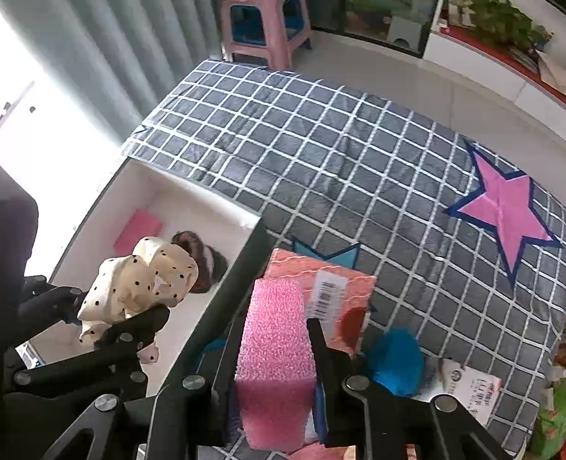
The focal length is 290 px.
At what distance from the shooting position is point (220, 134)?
1.461 ft

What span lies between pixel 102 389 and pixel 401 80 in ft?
5.099

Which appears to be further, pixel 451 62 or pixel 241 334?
pixel 451 62

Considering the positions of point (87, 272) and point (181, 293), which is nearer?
point (181, 293)

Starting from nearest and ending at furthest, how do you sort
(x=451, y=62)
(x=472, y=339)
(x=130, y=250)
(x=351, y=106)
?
(x=472, y=339) → (x=130, y=250) → (x=351, y=106) → (x=451, y=62)

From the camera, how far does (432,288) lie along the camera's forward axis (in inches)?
13.09

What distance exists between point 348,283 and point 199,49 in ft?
4.470

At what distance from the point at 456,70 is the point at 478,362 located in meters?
1.507

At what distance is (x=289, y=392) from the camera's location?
0.221 ft

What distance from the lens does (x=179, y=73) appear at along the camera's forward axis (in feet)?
3.611

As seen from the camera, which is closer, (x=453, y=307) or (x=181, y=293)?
(x=181, y=293)

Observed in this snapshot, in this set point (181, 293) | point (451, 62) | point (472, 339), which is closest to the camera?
point (181, 293)

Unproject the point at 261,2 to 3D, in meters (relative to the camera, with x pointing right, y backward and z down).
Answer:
(-0.083, -0.949, -0.964)

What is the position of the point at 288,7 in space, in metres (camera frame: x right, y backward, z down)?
(0.032, -1.119, -1.092)

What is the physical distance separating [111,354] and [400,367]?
9.52 inches

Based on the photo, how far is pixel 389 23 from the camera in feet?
3.808

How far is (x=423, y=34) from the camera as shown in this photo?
1102 millimetres

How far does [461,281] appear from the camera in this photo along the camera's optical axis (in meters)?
0.332

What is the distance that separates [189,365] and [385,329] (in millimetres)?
229

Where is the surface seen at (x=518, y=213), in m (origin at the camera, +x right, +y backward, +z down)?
(0.381, -0.358, -0.036)

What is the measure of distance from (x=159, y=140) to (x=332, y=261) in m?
0.350

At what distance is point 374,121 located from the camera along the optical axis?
428mm

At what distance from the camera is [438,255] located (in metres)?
0.348
